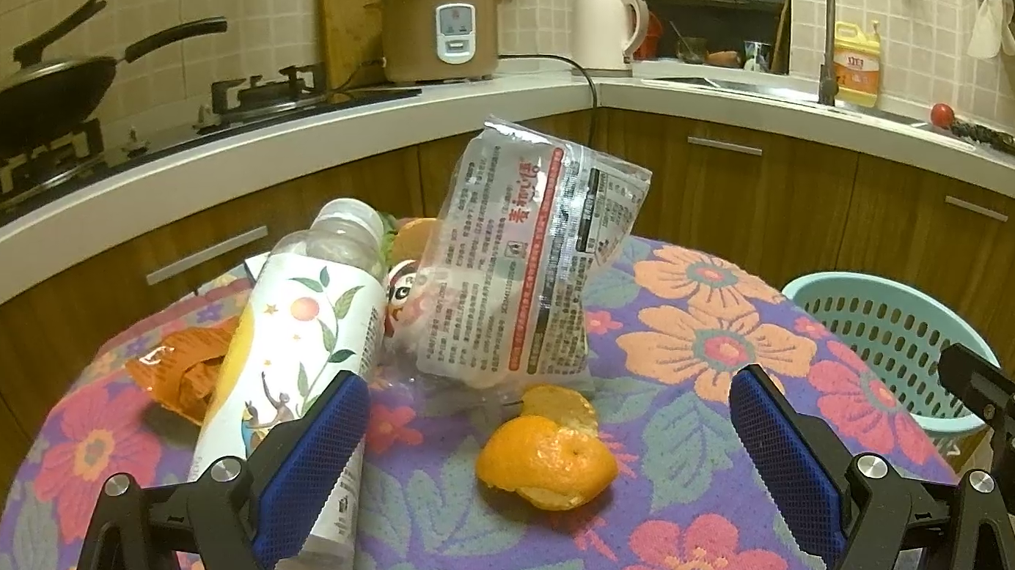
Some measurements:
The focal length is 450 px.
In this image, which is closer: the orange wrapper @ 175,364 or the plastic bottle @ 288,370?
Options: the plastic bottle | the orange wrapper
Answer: the plastic bottle
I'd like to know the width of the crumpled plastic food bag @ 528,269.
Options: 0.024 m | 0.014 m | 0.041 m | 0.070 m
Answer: 0.070 m
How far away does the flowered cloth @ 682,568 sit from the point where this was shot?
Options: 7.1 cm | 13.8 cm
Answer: 13.8 cm
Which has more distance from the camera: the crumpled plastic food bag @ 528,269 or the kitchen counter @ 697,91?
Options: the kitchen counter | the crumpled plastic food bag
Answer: the kitchen counter
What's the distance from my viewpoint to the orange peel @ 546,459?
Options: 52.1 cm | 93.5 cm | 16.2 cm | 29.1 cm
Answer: 16.2 cm
